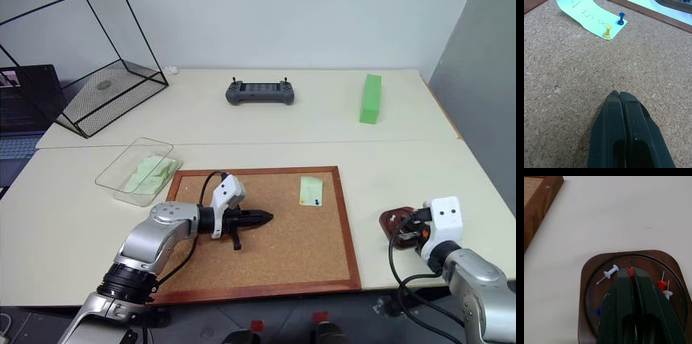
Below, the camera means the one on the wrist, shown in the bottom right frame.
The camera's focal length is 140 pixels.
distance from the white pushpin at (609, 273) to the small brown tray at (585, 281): 2.3 cm.
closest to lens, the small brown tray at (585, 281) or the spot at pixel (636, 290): The spot at pixel (636, 290).
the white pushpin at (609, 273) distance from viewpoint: 12.5 cm.
